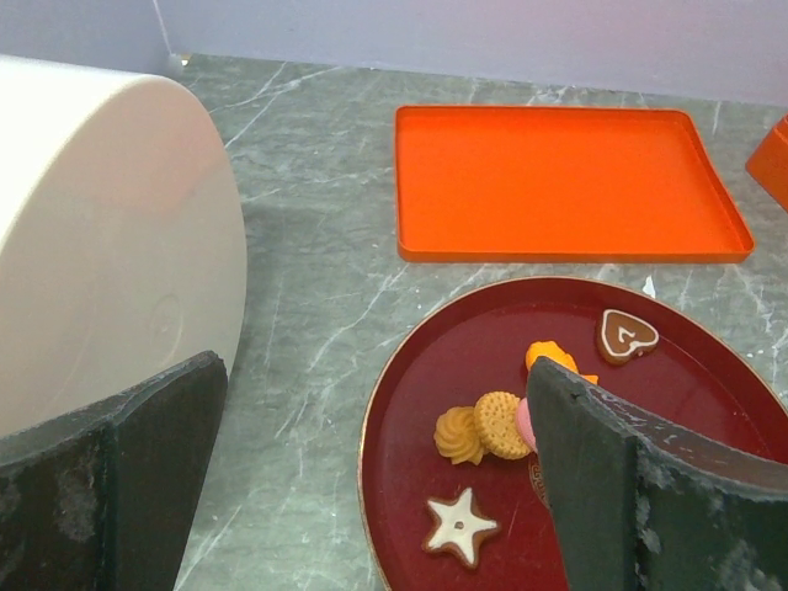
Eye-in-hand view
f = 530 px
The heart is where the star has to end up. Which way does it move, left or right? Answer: right
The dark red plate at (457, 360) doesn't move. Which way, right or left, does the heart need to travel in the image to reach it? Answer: left
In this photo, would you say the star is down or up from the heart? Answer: down
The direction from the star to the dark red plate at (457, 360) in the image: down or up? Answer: up
